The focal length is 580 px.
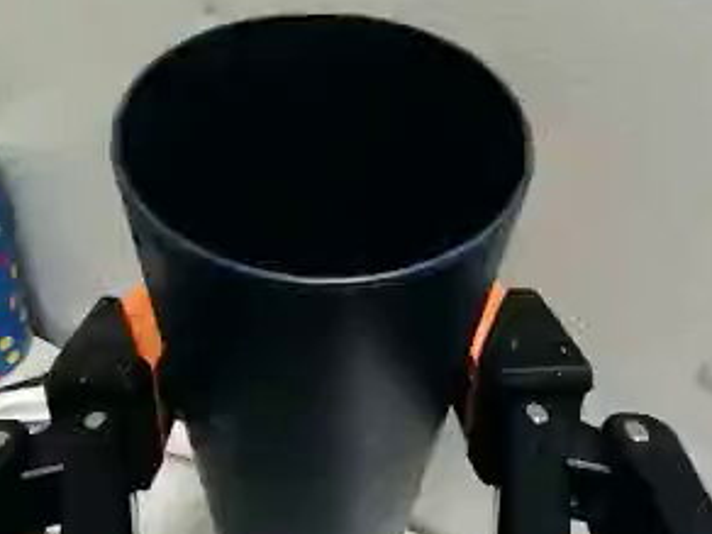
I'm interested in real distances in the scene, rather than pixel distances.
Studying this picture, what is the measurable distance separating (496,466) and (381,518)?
0.035 meters

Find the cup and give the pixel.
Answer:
(318, 435)

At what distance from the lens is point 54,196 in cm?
33.5

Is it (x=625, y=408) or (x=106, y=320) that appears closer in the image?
(x=106, y=320)

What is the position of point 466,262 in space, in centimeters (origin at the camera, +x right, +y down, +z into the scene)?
(1.7, -0.1, 9.4)

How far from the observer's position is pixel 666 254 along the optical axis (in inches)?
7.51

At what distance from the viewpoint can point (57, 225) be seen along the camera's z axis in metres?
0.351

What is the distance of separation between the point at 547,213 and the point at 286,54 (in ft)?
0.351

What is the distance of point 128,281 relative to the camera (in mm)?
346

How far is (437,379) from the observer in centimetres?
11.4

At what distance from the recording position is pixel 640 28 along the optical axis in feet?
0.509

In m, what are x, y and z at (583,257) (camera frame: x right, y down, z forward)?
(0.076, -0.004, 0.204)

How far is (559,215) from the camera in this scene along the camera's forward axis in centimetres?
19.9

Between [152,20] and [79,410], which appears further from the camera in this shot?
[152,20]

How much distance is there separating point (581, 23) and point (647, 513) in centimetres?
12.1

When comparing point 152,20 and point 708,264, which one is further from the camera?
point 152,20

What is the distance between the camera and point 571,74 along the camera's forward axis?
17.0 cm

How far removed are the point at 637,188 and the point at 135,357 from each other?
150mm
